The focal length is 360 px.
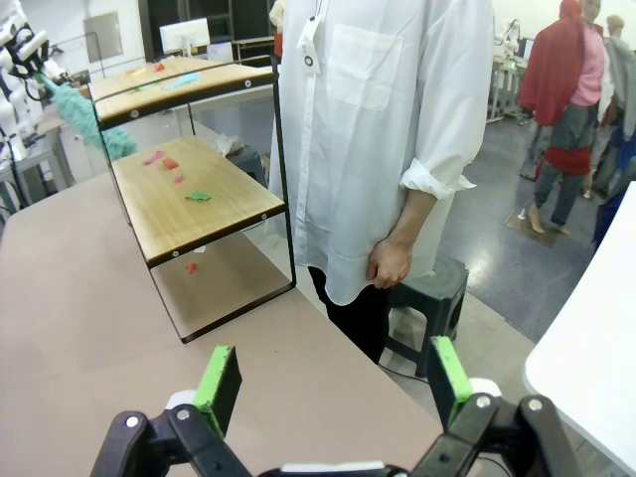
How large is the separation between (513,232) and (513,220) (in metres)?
0.14

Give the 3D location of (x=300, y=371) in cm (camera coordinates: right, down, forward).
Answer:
(-2.5, 16.9, 46.5)

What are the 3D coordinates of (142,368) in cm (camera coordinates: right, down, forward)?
(-25.8, 17.9, 46.1)

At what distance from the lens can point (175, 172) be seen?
592 millimetres

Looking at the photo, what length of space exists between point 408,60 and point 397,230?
0.29 metres

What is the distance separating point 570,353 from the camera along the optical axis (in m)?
0.45

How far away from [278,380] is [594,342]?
511 millimetres

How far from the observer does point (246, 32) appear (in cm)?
630.2

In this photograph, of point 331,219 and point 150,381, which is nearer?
point 150,381

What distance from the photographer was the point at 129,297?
576 millimetres

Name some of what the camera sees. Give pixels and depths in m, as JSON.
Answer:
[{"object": "shelf", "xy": [194, 199], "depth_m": 0.514}]

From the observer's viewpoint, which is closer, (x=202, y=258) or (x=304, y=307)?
(x=304, y=307)

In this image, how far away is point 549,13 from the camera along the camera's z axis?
2.98m

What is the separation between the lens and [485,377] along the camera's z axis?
51.03 inches

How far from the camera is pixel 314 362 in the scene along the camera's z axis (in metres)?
0.48

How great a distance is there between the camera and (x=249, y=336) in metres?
0.51

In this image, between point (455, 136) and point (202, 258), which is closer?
point (455, 136)

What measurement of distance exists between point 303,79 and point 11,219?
990mm
